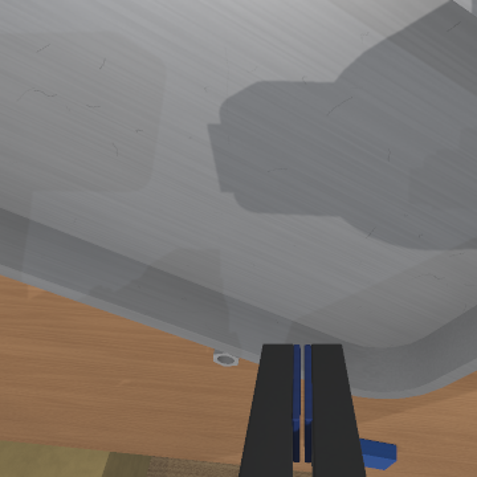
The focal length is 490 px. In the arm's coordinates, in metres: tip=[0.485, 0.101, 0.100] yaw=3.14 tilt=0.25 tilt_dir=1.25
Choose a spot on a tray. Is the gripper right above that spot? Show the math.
Tray: pixel (293, 167)
Going straight down, the gripper lands at: (320, 150)
Error right in the image ≈ -0.009 m
Error up in the image ≈ -0.007 m
Image right, in the arm's axes = (cos(yaw), sin(yaw)) = (cos(3.14), sin(3.14)) = (-1.000, 0.002)
Image up, in the arm's axes = (-sin(yaw), cos(yaw)) = (-0.002, -1.000)
Move = error right · image right + error up · image up = -0.009 · (-1.000, 0.002) + (-0.007) · (-0.002, -1.000) = (0.009, 0.007) m
New position = tip + move = (0.485, 0.101) + (0.009, 0.007) = (0.494, 0.108) m
Length of the move = √(0.009² + 0.007²) = 0.011 m
Lined up (within 0.02 m)? 0.011 < 0.02, so yes
